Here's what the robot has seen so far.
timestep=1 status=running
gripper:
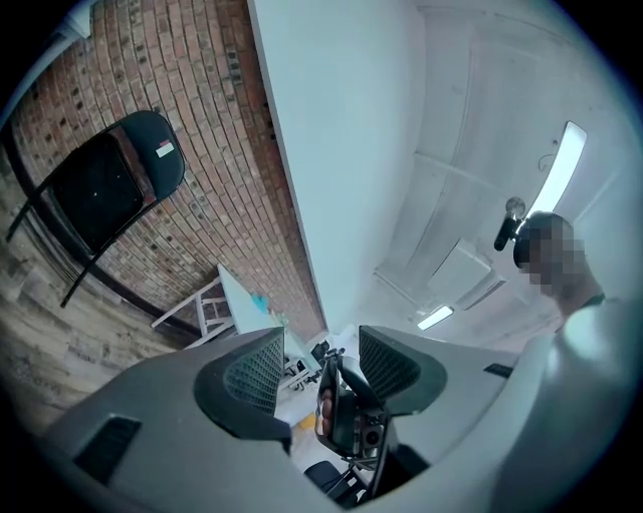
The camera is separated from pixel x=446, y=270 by 5.2 ft.
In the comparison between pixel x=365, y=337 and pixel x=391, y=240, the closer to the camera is pixel x=365, y=337.
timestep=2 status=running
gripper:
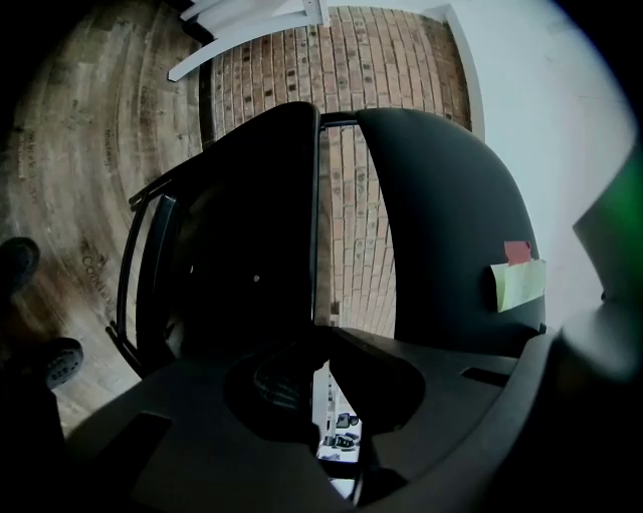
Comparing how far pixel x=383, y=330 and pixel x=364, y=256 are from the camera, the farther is pixel x=383, y=330.
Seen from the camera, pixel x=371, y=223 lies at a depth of 2.4 ft.
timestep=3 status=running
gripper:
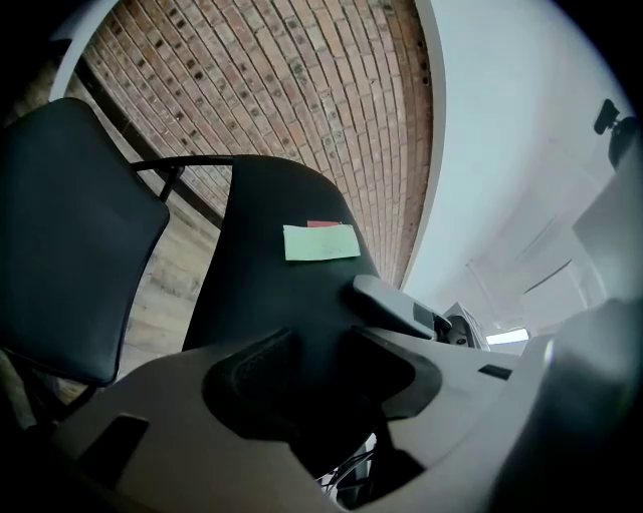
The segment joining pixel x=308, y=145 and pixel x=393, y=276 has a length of 6.7 ft.
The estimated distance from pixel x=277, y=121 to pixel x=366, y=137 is 1.4 ft.
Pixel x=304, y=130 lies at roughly 1.9 ft from the camera.
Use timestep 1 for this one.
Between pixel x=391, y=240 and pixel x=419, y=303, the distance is 4.4 ft.
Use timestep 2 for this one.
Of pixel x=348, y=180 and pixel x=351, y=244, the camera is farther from pixel x=351, y=244.
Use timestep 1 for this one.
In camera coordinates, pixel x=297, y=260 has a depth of 5.0 ft.
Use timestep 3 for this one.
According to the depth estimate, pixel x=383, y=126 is 1.9 ft from the camera.
